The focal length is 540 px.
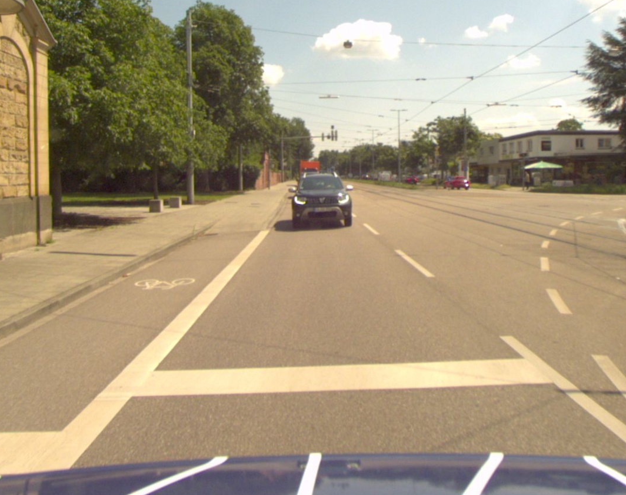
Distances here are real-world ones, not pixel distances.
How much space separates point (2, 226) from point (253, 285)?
5.23 metres

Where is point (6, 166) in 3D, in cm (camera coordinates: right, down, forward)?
(-593, -158, 1027)

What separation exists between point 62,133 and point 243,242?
586 centimetres

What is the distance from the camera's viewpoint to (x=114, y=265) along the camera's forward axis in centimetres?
1012

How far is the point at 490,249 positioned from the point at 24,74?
10.4 m

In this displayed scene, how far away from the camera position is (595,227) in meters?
16.1

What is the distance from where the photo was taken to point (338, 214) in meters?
16.5

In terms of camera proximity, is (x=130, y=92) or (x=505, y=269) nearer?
(x=505, y=269)

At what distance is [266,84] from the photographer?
42103mm

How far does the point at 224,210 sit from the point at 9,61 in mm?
14528

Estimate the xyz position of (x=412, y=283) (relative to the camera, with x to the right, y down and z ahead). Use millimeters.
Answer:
(1492, 519, 8090)

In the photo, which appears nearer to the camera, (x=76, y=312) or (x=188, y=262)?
(x=76, y=312)

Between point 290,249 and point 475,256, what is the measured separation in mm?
4126

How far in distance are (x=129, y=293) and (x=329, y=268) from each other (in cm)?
345

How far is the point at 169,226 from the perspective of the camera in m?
17.2

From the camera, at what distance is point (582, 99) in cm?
5691

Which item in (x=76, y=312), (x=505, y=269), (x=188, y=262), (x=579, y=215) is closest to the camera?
(x=76, y=312)

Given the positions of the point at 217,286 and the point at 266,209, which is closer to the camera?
the point at 217,286

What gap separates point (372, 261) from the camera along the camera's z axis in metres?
10.2

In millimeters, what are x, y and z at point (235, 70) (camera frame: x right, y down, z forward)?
(-5761, -13120, 38353)

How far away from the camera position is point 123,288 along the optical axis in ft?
28.2

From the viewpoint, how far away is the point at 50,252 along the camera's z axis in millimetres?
11524

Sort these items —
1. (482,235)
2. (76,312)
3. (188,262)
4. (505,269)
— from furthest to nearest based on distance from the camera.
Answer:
(482,235)
(188,262)
(505,269)
(76,312)
